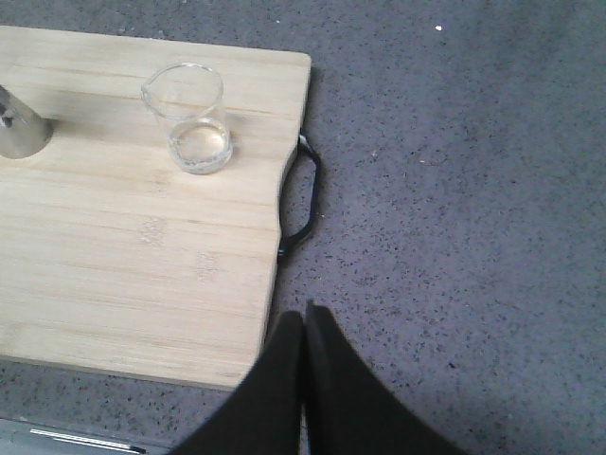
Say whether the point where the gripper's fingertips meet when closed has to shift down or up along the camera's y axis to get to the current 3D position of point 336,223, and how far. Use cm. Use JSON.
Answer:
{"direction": "up", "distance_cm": 2.8}

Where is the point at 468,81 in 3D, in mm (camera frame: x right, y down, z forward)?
(140, -118, 406)

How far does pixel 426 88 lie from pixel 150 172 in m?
0.240

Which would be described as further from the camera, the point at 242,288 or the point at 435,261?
the point at 435,261

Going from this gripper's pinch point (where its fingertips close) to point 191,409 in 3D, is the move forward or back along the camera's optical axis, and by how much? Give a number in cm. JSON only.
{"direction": "forward", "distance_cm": 14.8}

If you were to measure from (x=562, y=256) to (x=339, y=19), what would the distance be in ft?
0.957

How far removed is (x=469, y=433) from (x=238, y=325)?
5.61 inches

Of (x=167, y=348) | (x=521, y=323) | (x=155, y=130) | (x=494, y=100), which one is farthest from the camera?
(x=494, y=100)

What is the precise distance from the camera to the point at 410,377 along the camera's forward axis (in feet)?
0.903

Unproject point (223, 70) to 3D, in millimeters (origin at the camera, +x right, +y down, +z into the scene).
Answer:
(-69, -122, 386)

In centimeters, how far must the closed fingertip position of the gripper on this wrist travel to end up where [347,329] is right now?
17.9

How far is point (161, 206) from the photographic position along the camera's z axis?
0.317 m

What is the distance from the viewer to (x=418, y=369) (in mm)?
278

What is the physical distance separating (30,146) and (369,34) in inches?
11.90

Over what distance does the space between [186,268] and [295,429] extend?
0.767 ft

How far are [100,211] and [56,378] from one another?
106 millimetres

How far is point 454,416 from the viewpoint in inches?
10.39

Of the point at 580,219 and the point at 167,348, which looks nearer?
the point at 167,348

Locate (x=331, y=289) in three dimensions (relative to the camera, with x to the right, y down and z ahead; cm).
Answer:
(1.7, 4.7, 30.4)

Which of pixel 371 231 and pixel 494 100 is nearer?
pixel 371 231

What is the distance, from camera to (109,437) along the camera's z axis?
25.8 cm

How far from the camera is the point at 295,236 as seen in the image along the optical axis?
0.311m

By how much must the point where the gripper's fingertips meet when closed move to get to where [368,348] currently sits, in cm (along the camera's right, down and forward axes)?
(3.7, 4.8, 16.7)

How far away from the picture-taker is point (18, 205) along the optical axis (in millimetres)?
317

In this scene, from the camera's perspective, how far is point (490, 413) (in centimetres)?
26.5

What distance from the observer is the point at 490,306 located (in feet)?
0.980

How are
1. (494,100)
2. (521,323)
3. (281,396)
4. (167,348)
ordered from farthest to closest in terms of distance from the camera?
(494,100) > (521,323) > (167,348) > (281,396)
